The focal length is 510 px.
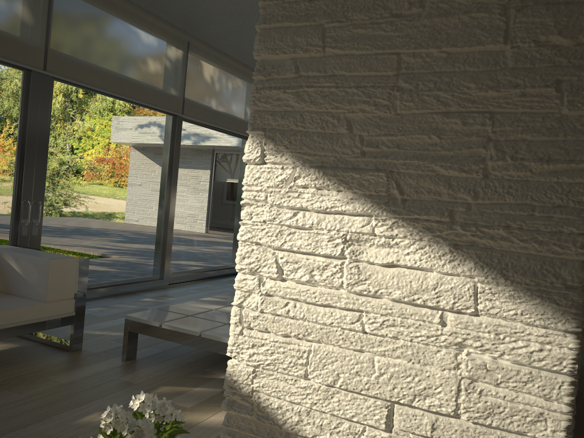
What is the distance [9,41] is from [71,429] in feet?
10.5

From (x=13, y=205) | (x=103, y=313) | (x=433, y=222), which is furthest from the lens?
(x=103, y=313)

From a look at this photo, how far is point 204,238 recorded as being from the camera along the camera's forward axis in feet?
22.8

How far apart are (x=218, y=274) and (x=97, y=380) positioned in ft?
14.0

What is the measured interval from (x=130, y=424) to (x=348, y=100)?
0.96m

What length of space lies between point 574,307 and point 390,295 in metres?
0.32

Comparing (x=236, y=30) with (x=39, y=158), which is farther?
(x=236, y=30)

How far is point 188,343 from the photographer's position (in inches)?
123

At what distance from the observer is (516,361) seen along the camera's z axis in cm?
89

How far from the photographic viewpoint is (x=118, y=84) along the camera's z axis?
5135mm

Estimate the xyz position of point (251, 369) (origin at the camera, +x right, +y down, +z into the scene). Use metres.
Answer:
(-0.09, 0.35, 1.13)

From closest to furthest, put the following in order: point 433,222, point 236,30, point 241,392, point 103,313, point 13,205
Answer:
point 433,222
point 241,392
point 13,205
point 103,313
point 236,30

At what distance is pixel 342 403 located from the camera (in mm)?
1033

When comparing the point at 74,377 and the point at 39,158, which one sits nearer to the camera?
the point at 74,377

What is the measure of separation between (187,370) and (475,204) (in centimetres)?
275

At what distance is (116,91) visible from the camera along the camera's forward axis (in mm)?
5110

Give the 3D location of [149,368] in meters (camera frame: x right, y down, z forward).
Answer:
(-0.92, 1.00, 3.25)

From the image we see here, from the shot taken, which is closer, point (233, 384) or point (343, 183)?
point (343, 183)

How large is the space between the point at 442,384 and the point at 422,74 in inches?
23.3

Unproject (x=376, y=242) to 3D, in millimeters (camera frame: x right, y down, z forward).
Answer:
(169, 59, 1011)

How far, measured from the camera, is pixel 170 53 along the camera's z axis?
579 cm

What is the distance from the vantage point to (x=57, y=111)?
460 cm

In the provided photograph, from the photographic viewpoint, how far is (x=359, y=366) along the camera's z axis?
1017 millimetres
